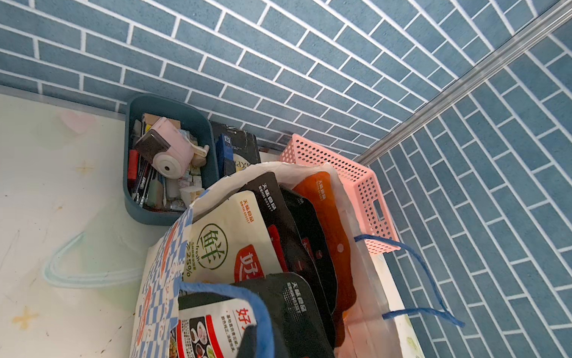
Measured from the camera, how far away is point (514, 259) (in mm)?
644

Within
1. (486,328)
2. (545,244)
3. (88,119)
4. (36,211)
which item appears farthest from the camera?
(486,328)

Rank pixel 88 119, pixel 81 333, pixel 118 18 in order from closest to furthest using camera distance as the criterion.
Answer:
pixel 81 333 < pixel 118 18 < pixel 88 119

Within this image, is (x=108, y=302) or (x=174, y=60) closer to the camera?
(x=108, y=302)

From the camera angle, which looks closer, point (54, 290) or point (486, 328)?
point (54, 290)

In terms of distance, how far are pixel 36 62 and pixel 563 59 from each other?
1.04m

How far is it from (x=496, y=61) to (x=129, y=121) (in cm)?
85.1

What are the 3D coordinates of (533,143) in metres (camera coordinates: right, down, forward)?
(0.560, -0.075, 0.642)

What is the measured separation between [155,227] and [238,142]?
11.25 inches

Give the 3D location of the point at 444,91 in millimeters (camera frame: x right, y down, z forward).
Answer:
(440, -228, 766)

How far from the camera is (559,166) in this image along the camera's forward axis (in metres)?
0.61

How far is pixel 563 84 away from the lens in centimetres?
61.8

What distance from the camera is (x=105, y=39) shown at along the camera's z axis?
390mm

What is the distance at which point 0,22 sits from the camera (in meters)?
0.33

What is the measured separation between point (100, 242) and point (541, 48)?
98.2 centimetres

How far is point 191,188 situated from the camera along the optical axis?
18.08 inches

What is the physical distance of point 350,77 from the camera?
2.048 feet

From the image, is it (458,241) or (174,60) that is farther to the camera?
(458,241)

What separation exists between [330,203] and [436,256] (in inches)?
25.27

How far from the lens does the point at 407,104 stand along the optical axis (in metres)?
0.78

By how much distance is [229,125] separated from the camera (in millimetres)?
640

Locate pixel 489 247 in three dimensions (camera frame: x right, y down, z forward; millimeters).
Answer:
(498, 158, 680)

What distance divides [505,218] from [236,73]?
704 mm
